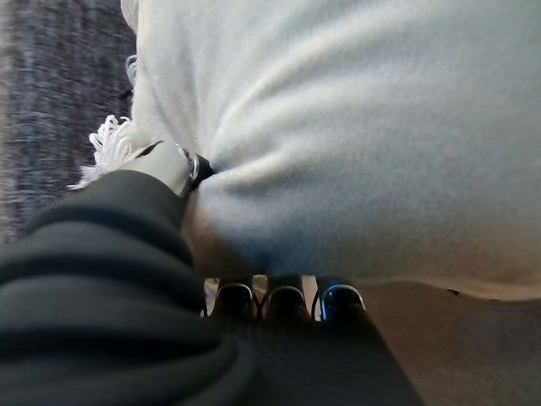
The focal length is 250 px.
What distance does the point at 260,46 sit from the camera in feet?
0.243

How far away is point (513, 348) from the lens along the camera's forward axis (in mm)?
265

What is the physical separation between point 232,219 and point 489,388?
16.33 inches

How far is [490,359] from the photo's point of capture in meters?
0.280

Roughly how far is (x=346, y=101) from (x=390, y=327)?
39.6 cm

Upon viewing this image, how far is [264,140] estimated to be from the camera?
69 millimetres

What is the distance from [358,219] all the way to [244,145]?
37mm

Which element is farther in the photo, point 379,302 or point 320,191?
point 379,302

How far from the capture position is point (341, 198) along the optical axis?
0.207 feet

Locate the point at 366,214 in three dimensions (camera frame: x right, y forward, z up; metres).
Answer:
(0.030, 0.063, -0.002)

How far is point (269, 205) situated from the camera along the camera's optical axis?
69 mm

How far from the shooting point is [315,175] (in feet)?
0.206

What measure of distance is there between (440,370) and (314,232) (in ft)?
1.297

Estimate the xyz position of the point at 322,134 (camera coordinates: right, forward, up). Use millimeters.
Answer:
(18, 61, 18)

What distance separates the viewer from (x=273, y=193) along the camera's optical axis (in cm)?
6.8

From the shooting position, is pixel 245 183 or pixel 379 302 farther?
pixel 379 302

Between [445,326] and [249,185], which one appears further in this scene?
[445,326]
